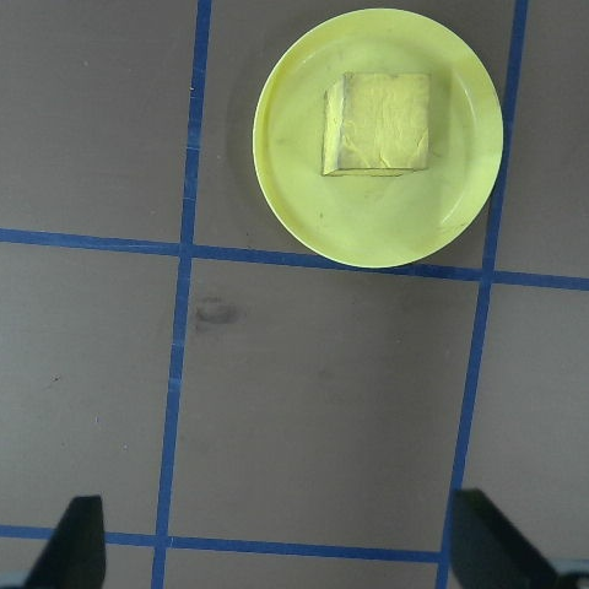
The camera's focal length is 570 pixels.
Q: Would you mind estimating how wide the yellow plate is? [centimeters]
A: 18.1
